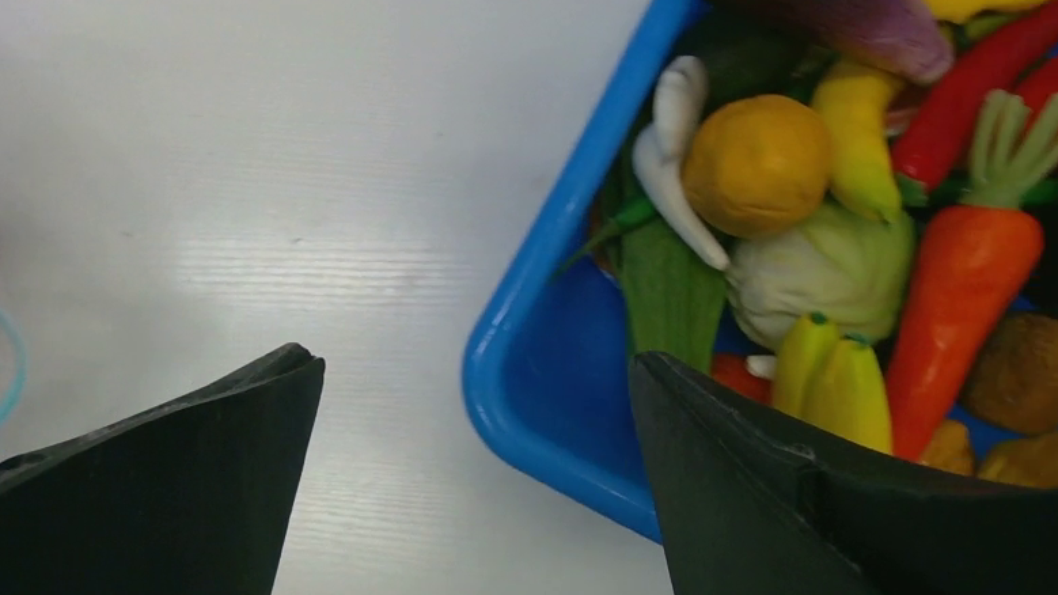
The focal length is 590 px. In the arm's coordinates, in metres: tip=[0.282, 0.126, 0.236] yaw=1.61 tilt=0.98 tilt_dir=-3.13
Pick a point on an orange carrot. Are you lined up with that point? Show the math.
Orange carrot: pixel (979, 251)
Where the gripper would land, going straight down: (465, 351)
Gap right in the image ≈ 0.227 m
Gap up in the image ≈ 0.044 m
Image right, in the arm's axes = (cos(yaw), sin(yaw)) = (cos(1.61), sin(1.61)) = (-0.039, 0.999)
Image up, in the arm's axes = (-sin(yaw), cos(yaw)) = (-0.999, -0.039)
Move = gap right * image right + gap up * image up = 0.227 * (-0.039, 0.999) + 0.044 * (-0.999, -0.039) = (-0.053, 0.225) m
Target = tip + move = (0.282, 0.126) + (-0.053, 0.225) = (0.229, 0.351) m
Distance to move = sqrt((-0.053)^2 + 0.225^2) = 0.231 m
Lined up (within 0.02 m)? 0.231 >= 0.02, so no
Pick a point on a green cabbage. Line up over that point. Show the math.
Green cabbage: pixel (827, 266)
Where the gripper would land, going straight down: (465, 351)
Gap right in the image ≈ 0.170 m
Gap up in the image ≈ 0.039 m
Image right, in the arm's axes = (cos(yaw), sin(yaw)) = (cos(1.61), sin(1.61)) = (-0.039, 0.999)
Image up, in the arm's axes = (-sin(yaw), cos(yaw)) = (-0.999, -0.039)
Move = gap right * image right + gap up * image up = 0.170 * (-0.039, 0.999) + 0.039 * (-0.999, -0.039) = (-0.046, 0.168) m
Target = tip + move = (0.282, 0.126) + (-0.046, 0.168) = (0.236, 0.294) m
Distance to move = sqrt((-0.046)^2 + 0.168^2) = 0.174 m
Lined up before the move (within 0.02 m)? 0.174 >= 0.02, so no
